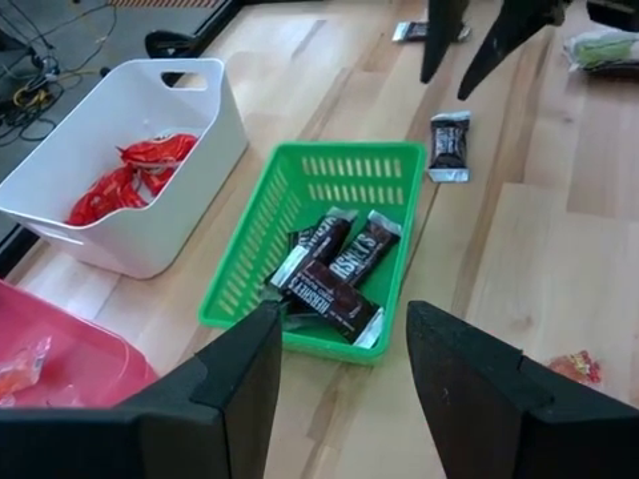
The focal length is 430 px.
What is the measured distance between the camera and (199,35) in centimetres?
56.5

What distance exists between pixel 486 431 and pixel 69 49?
12.486ft

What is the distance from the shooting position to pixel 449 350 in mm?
81

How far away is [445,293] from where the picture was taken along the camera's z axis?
28.4 centimetres

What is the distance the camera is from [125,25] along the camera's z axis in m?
3.067

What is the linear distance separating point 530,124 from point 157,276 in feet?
1.083

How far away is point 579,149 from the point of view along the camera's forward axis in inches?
12.91

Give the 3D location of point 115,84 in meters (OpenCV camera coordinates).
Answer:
(-0.203, -0.154, 0.420)

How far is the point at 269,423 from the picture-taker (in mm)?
89

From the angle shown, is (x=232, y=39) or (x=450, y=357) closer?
(x=450, y=357)

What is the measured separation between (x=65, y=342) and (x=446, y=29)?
0.369m

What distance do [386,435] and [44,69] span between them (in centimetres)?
349.3

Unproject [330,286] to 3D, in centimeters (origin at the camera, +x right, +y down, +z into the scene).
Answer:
(0.7, 3.0, 27.5)

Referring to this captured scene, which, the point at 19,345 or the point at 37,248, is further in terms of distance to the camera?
the point at 37,248

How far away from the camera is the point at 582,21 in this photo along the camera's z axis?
0.415 m

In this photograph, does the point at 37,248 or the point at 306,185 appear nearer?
the point at 306,185

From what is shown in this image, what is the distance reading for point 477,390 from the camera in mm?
71
